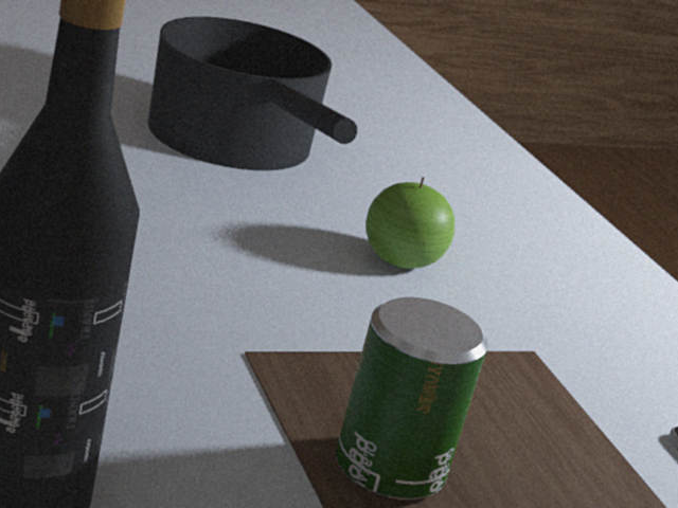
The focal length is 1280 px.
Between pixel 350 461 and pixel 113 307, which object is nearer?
pixel 113 307

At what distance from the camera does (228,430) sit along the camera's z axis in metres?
0.835

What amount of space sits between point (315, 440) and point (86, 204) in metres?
0.282

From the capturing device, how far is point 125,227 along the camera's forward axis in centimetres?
64.4

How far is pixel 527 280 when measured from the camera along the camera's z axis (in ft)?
3.741

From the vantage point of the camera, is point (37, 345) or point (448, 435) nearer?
point (37, 345)

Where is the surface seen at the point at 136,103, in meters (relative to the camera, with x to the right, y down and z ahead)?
(-0.207, -0.154, 1.317)

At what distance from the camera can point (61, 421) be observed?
2.217 ft

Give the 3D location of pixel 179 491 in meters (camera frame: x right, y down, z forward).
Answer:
(-0.095, 0.142, 0.768)

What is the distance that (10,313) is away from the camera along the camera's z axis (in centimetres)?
64.5

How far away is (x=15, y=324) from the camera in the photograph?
2.121ft

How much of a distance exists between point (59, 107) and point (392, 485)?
1.058ft

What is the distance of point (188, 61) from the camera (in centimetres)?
118.9

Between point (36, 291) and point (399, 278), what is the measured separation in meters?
0.494

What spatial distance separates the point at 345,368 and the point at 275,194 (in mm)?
299

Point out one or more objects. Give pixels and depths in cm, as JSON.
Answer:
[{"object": "can", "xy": [410, 397], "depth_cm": 76.6}, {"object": "bottle", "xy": [52, 286], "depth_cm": 63.6}, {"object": "pot", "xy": [238, 103], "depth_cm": 119.0}]

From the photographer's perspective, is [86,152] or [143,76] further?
[143,76]

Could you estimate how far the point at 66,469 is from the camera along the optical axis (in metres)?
0.694
